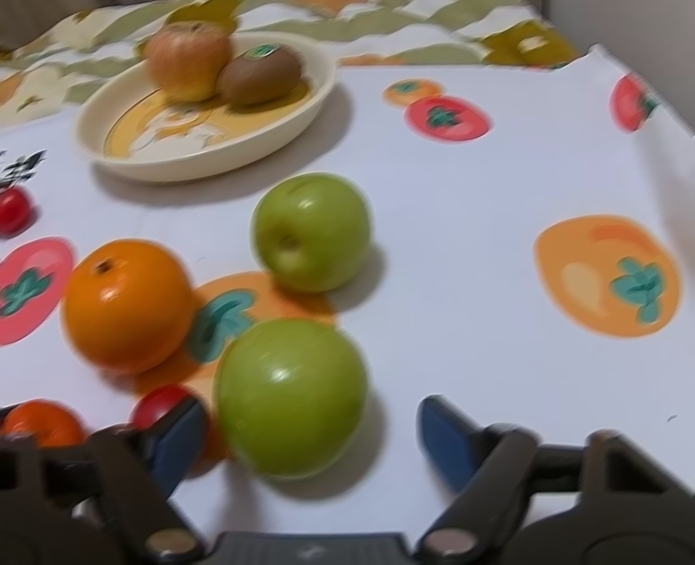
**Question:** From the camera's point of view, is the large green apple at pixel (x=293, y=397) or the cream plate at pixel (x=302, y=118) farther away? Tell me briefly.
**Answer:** The cream plate lies farther out.

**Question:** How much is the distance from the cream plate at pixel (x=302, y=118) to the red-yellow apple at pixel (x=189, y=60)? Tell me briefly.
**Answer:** My estimate is 4.3 inches.

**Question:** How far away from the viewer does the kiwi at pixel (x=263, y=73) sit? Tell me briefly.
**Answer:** It's roughly 12.1 inches from the lens.

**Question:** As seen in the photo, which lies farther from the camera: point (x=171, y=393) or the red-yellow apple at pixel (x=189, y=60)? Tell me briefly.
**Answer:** the red-yellow apple at pixel (x=189, y=60)

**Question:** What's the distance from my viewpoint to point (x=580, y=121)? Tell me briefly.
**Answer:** It's about 12.3 inches away.

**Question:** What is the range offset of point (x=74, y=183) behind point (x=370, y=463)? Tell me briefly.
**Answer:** Around 5.1 inches deeper.

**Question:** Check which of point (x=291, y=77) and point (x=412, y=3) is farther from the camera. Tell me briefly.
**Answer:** Point (x=412, y=3) is further.

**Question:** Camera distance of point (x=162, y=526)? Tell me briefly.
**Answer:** I'd say 2.3 inches.

